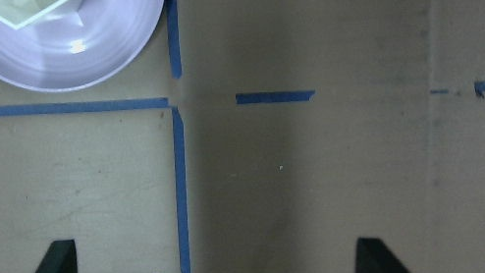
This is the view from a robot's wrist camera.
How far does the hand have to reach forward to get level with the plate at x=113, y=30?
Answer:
26.2 centimeters in the pointing direction.
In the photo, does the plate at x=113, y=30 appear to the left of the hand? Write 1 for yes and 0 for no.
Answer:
1
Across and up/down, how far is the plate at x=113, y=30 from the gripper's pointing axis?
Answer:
Move the gripper 7.6 centimeters left and 7.5 centimeters up.
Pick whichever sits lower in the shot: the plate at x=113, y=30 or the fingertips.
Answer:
The fingertips are lower in the shot.
